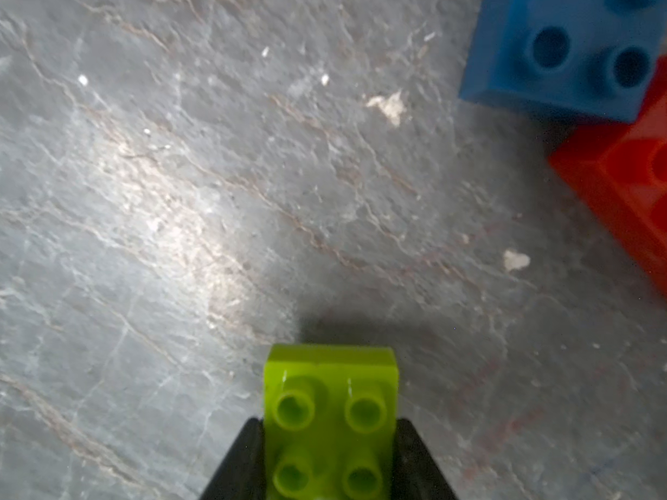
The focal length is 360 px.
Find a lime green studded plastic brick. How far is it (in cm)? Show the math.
Pixel: (328, 384)
Edges: (265, 447), (391, 448)
Span in pixels = sqrt((391 - 265)^2 + (448 - 447)^2) = 126 px
Actual span: about 2.9 cm
Depth = focal length * actual span / span in pixels = 360 * 2.9 / 126 = 8.3 cm
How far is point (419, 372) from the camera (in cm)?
10.3
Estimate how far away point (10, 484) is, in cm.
11.1
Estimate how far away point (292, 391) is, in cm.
8.1
